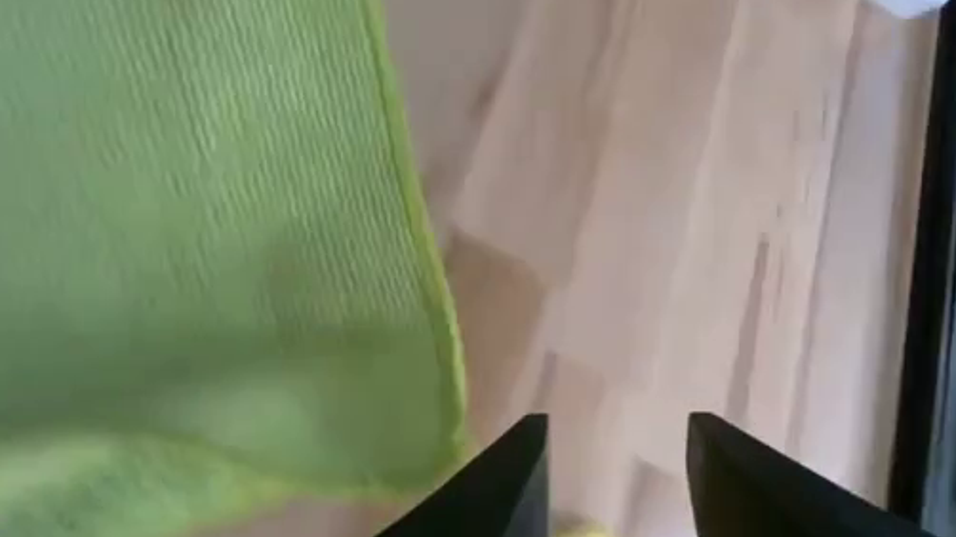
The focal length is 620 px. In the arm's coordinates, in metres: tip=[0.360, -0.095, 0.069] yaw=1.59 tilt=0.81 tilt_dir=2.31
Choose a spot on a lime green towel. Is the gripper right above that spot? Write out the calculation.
Lime green towel: pixel (174, 256)
Going straight down, the gripper lands at: (431, 431)
Gap right in the picture ≈ -0.063 m
Gap up in the picture ≈ 0.037 m
Picture right, in the arm's axes = (cos(yaw), sin(yaw)) = (cos(1.59), sin(1.59)) = (-0.019, 1.000)
Picture up, in the arm's axes = (-sin(yaw), cos(yaw)) = (-1.000, -0.019)
Move = gap right · picture right + gap up · picture up = -0.063 · (-0.019, 1.000) + 0.037 · (-1.000, -0.019) = (-0.036, -0.064) m
New position = tip + move = (0.360, -0.095) + (-0.036, -0.064) = (0.324, -0.159) m
Length of the move = √((-0.036)² + (-0.064)²) = 0.073 m
Lined up (within 0.02 m)? 0.073 ≥ 0.02, so no
